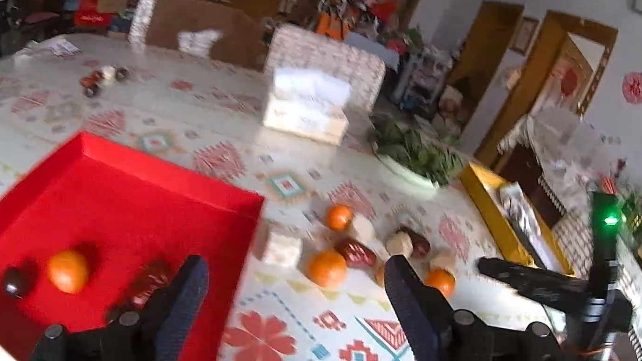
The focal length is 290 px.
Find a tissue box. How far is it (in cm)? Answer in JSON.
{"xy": [287, 114], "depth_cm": 45.9}
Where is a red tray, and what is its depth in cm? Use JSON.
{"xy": [115, 203], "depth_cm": 24.7}
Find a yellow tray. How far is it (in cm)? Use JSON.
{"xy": [476, 178], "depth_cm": 54.1}
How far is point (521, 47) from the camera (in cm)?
207.6
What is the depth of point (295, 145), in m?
0.46
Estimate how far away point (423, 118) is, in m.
3.66
